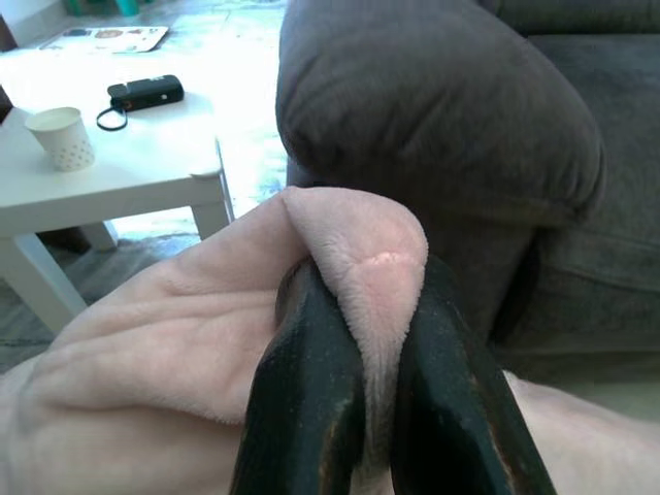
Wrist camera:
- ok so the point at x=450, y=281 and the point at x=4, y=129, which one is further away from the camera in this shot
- the point at x=4, y=129
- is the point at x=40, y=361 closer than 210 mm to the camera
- yes
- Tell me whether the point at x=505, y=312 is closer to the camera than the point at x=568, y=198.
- no
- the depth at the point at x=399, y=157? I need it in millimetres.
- 262 mm
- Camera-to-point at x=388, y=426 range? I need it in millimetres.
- 61 mm
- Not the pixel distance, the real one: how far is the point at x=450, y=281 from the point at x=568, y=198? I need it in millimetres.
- 270 mm
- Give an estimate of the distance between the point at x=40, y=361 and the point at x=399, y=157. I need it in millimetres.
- 213 mm
